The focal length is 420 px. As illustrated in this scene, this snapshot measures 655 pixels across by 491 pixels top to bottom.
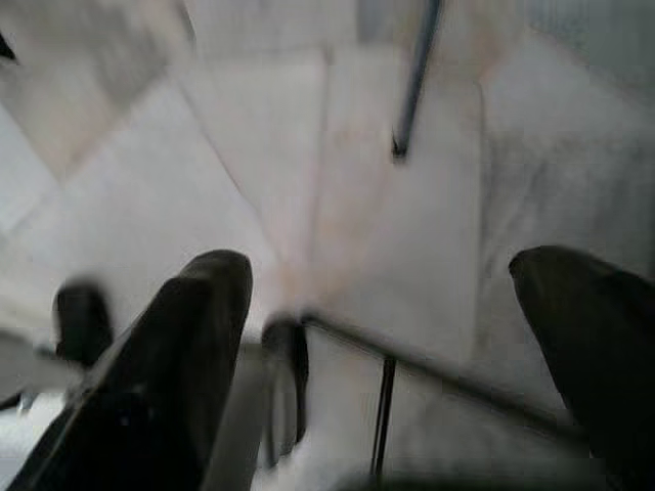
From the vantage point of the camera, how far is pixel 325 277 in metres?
0.620

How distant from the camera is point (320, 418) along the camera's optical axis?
24.47 inches

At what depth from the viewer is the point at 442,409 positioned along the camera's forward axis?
0.620m

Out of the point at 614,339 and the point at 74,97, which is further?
the point at 74,97

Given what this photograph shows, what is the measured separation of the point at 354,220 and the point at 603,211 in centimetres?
36.7

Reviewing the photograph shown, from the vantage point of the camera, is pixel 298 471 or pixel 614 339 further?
pixel 298 471

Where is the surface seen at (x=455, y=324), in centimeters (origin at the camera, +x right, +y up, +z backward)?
(19.0, -12.3, -61.0)

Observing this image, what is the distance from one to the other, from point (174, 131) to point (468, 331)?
529mm

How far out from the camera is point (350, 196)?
615mm

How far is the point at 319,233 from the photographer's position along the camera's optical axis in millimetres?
620

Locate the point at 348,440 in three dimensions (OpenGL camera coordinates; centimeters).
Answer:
(3.2, -30.0, -62.1)

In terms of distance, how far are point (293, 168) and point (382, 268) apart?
0.199 metres

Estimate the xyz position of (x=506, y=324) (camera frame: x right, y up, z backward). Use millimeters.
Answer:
(264, -123, -609)

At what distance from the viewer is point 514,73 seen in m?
0.605

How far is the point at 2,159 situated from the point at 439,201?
2.157 ft

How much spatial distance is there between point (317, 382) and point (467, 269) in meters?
0.278

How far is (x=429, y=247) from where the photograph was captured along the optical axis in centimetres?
60.8

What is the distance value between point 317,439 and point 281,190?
0.379 m

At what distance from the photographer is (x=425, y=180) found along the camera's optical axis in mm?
609

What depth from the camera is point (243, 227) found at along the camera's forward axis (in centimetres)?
62.0
